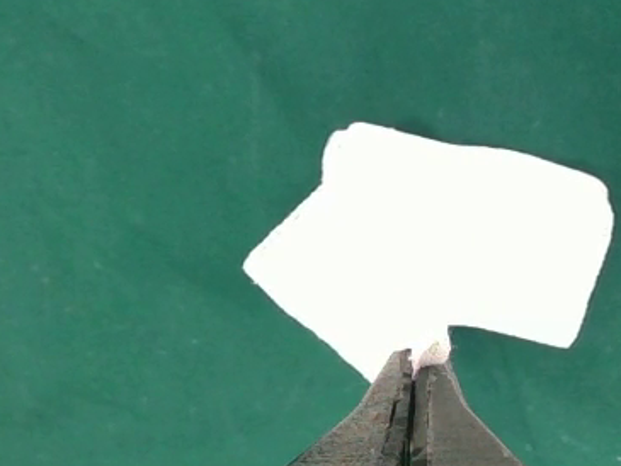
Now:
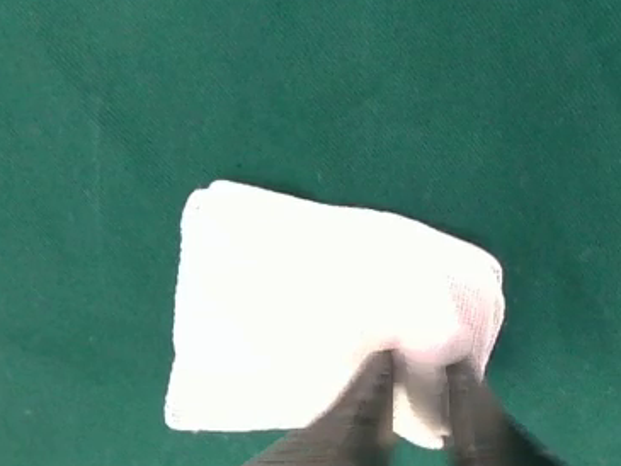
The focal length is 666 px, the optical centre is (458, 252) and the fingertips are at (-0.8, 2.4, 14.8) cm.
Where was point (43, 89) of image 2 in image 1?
[215, 50]
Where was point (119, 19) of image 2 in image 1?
out of view
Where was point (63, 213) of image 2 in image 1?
[228, 157]
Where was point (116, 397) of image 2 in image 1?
[265, 326]
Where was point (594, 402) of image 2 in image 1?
out of view
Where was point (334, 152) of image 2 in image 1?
[453, 90]
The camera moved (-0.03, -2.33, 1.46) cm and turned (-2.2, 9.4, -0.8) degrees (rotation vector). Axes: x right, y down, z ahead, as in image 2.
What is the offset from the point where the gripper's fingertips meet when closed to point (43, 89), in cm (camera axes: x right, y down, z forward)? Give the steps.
In image 1: (215, 50)
Lens distortion: small
Corrected for the turn = (215, 50) rotated by (2.2, -9.4, 0.8) degrees = (81, 0)
Parallax in y = 0 − 89 = -89 px
Pixels from centre = 0 − 252 = -252 px
Depth = (focal length × move down − pixels from centre × move ahead) / parallax = (666 × (-2.33) − (-252) × 1.46) / (-89) = (-1551.78 − (-367.92)) / (-89) = -1183.86 / (-89) = 13.3 cm
Right of the camera = (x − centre x) × depth / focal length = (43 − 458) × 13.3 / 666 = -8.3 cm
Down from the camera = (y − centre y) × depth / focal length = (89 − 252) × 13.3 / 666 = -3.3 cm
Offset = (right, down, depth) − fingertips = (-8.3, -3.3, 13.3) − (-0.8, 2.4, 14.8) = (-7.5, -5.7, -1.5) cm
Would the fingertips close on that exact spot? no
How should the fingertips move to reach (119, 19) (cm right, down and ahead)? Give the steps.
In image 1: out of view, so can't triangulate
Estimated depth ≈ 12.9 cm
Right of the camera = (x − centre x) × depth / focal length = (119 − 458) × 12.9 / 666 = -6.6 cm
Down from the camera = (y − centre y) × depth / focal length = (19 − 252) × 12.9 / 666 = -4.5 cm
Offset = (right, down, depth) − fingertips = (-6.6, -4.5, 12.9) − (-0.8, 2.4, 14.8) = (-5.8, -6.9, -1.9) cm
Would the fingertips close on that exact spot? no
